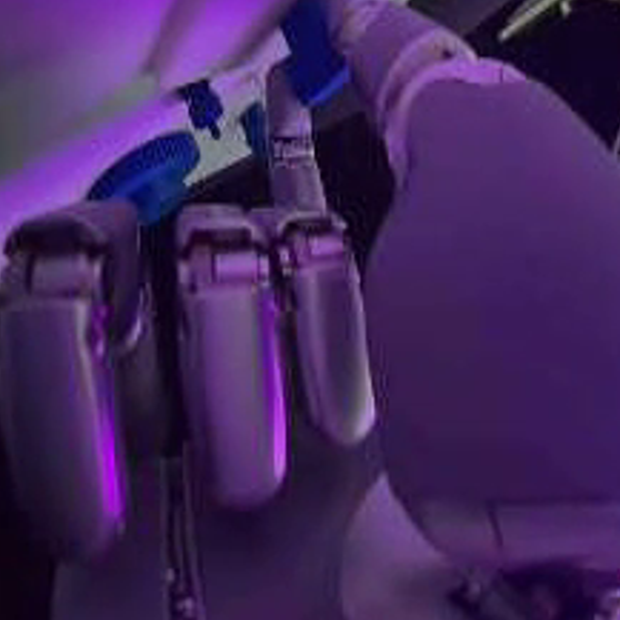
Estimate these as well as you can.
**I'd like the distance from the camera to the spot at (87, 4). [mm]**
Looks like 68mm.

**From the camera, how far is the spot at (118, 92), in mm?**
Looks like 110mm.

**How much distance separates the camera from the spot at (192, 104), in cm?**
Close to 13.9cm.

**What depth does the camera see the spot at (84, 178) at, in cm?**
Its depth is about 15.1cm.

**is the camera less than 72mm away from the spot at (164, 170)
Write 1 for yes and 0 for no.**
0

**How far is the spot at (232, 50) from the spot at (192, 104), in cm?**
Around 3.0cm.

